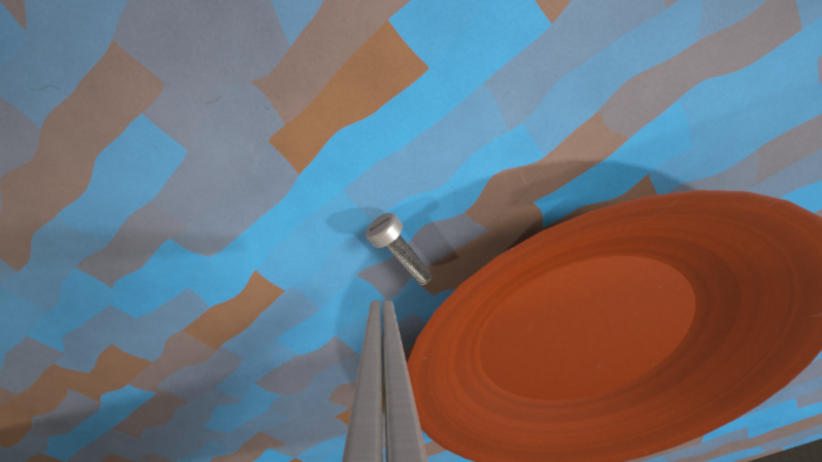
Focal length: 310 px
Query: offset fingertips→the surface at (307, 59), gripper frame, all three axes
Result: Left 2.4 cm, up 7.4 cm and forward 4.1 cm.
Query: How far would the fingers have to move in a straight line to touch the bolt at pixel (387, 235)?
Result: Approximately 2.9 cm.
Query: Compute the distance from the fingertips to the plate at pixel (623, 330).
Result: Approximately 14.9 cm.
Query: From the tips of the fingers, how far forward along the approach axis is the surface at (744, 152)?
Result: Approximately 4.1 cm.
Query: how far is the surface at (808, 329) in front of gripper along the direction its pointing
Result: Approximately 1.9 cm.
Query: Looking at the image, how far left or right of the fingertips is the surface at (744, 152)?
Result: Right 14.7 cm.
Query: Could you tell me the side and height adjustment to line the gripper up with the surface at (808, 329)?
Result: Right 20.0 cm and down 3.9 cm.
